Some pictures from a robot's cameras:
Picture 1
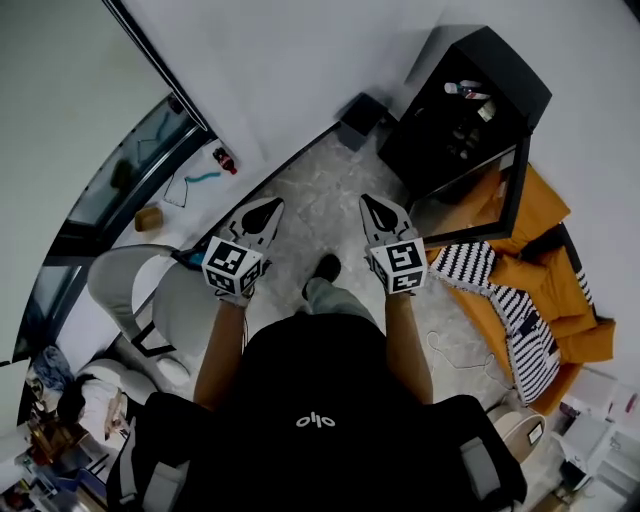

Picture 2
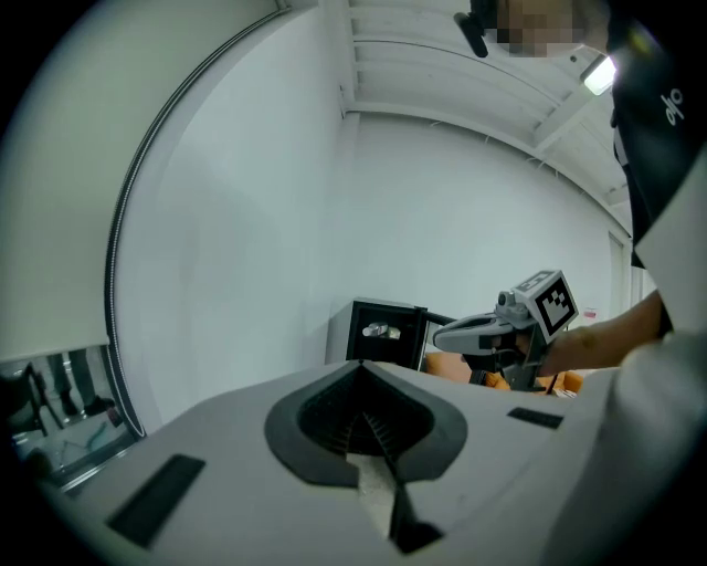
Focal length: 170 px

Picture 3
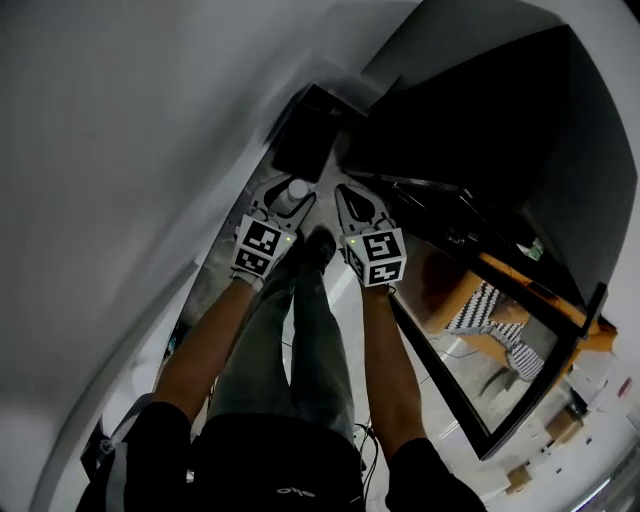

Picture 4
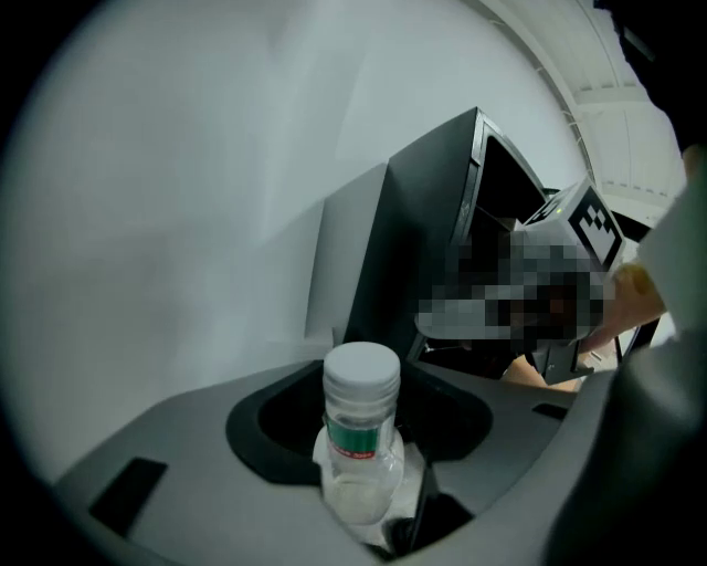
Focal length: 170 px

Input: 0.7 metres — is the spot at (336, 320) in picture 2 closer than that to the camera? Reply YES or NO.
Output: NO
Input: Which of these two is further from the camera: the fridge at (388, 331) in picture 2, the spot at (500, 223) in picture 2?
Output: spot at (500, 223) in picture 2
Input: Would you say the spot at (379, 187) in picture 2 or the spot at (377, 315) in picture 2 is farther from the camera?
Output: spot at (379, 187) in picture 2
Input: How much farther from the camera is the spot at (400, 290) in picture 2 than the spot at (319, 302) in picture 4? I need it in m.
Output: 0.60
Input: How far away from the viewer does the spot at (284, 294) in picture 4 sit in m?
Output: 0.48
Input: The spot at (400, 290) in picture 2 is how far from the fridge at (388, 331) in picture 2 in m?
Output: 0.40
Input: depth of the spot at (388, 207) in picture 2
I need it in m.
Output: 1.23
